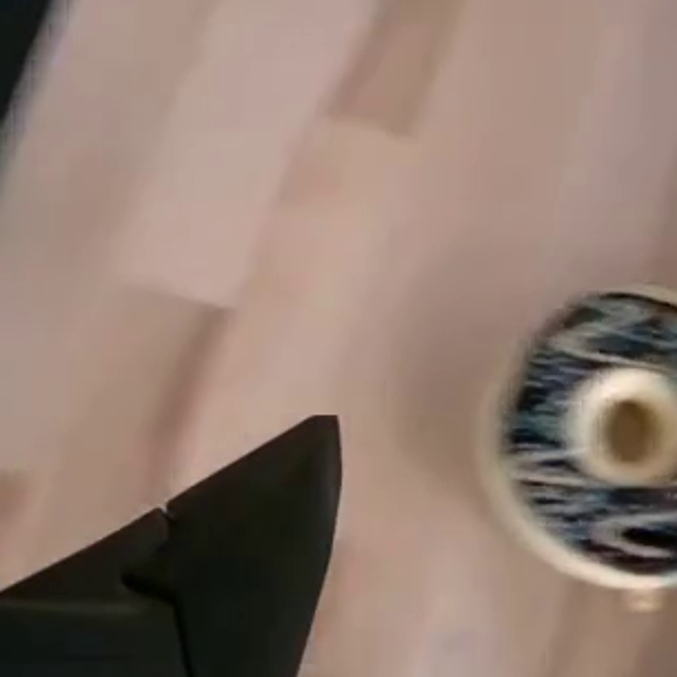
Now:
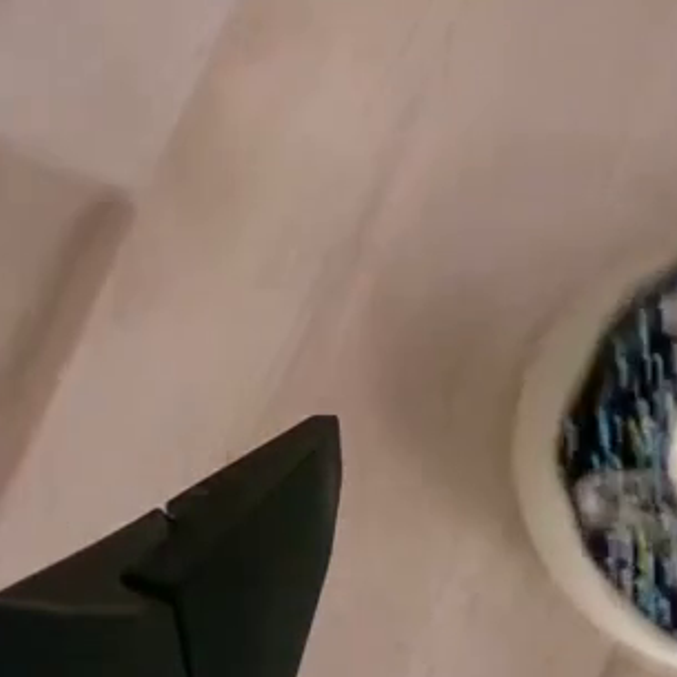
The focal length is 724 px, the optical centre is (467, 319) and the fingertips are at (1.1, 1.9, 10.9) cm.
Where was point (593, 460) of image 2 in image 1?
[523, 443]
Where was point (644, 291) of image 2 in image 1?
[548, 332]
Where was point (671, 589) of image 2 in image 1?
[578, 523]
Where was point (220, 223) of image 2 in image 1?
[282, 318]
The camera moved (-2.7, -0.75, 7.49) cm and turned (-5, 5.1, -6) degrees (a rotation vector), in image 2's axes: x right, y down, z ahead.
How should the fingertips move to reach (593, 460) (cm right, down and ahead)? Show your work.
Match in image 1: (523, 443)
Lens distortion: small
Corrected for the turn = (523, 443) rotated by (5, -5.1, 6) degrees = (448, 380)
Shift in x = 448 - 593 = -145 px
Pixels from centre = 448 - 467 = -19 px
Depth = (focal length * move right - pixels from centre * move ahead) / shift = (724 * (-2.7) - (-19) * 7.49) / (-145) = (-1954.8 - (-142.31)) / (-145) = -1812.49 / (-145) = 12.5 cm
Right of the camera = (x - centre x) * depth / focal length = (593 - 467) * 12.5 / 724 = 2.2 cm
Down from the camera = (y - centre y) * depth / focal length = (460 - 319) * 12.5 / 724 = 2.4 cm
Offset = (right, down, depth) - fingertips = (2.2, 2.4, 12.5) - (1.1, 1.9, 10.9) = (1.1, 0.5, 1.6) cm
Between the fingers? maybe
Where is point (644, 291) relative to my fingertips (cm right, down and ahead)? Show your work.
Match in image 1: (548, 332)
Lens distortion: small
Corrected for the turn = (548, 332) rotated by (5, -5.1, 6) degrees = (485, 274)
Shift in x = 485 - 644 = -159 px
Pixels from centre = 485 - 467 = 18 px
Depth = (focal length * move right - pixels from centre * move ahead) / shift = (724 * (-2.7) - 18 * 7.49) / (-159) = (-1954.8 - 134.82) / (-159) = -2089.62 / (-159) = 13.1 cm
Right of the camera = (x - centre x) * depth / focal length = (644 - 467) * 13.1 / 724 = 3.2 cm
Down from the camera = (y - centre y) * depth / focal length = (291 - 319) * 13.1 / 724 = -0.5 cm
Offset = (right, down, depth) - fingertips = (3.2, -0.5, 13.1) - (1.1, 1.9, 10.9) = (2.1, -2.4, 2.2) cm
Between the fingers? no
